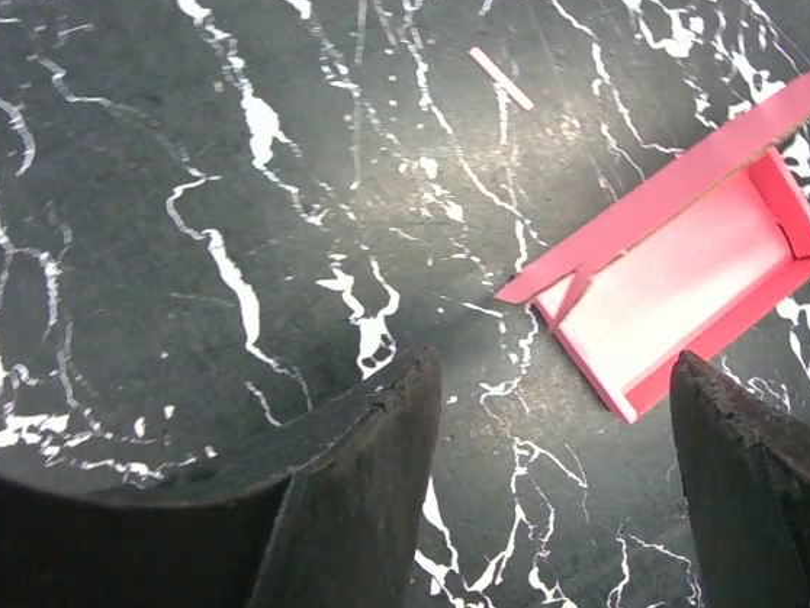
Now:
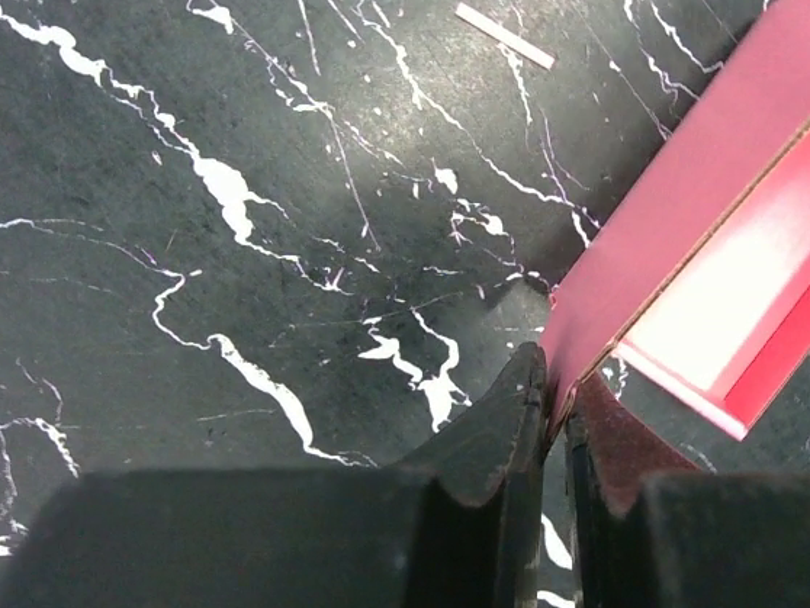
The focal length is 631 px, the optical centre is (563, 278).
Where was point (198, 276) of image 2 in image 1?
[215, 180]
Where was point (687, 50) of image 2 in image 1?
[633, 128]
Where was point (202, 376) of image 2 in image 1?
[188, 259]
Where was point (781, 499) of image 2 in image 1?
on the gripper
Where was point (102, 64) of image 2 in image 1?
[208, 12]
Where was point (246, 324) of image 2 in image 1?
[238, 229]
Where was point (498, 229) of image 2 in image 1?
[457, 216]
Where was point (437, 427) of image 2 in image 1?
[361, 361]
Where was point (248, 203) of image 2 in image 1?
[274, 139]
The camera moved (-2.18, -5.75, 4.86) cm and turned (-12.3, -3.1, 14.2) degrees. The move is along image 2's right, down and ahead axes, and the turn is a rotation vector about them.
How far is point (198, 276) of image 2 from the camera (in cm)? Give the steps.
Match in image 1: (215, 180)
Lens distortion: small
Without the rotation = (215, 180) rotated by (12.3, 3.1, -14.2) degrees = (214, 129)
Shift in y = 129 − 276 = -147 px
Pixels from centre = 129 − 278 = -149 px
Depth = (focal length × move down − pixels from centre × move ahead) ÷ shift = (631 × (-5.75) − (-149) × 4.86) ÷ (-147) = (-3628.25 − (-724.14)) ÷ (-147) = -2904.11 ÷ (-147) = 19.8 cm
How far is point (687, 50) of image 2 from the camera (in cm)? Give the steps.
Match in image 1: (633, 128)
Lens distortion: small
Without the rotation = (633, 128) rotated by (12.3, 3.1, -14.2) degrees = (614, -44)
Shift in y = -44 − 50 = -94 px
Pixels from centre = -44 − 278 = -322 px
Depth = (focal length × move down − pixels from centre × move ahead) ÷ shift = (631 × (-5.75) − (-322) × 4.86) ÷ (-94) = (-3628.25 − (-1564.92)) ÷ (-94) = -2063.33 ÷ (-94) = 22.0 cm
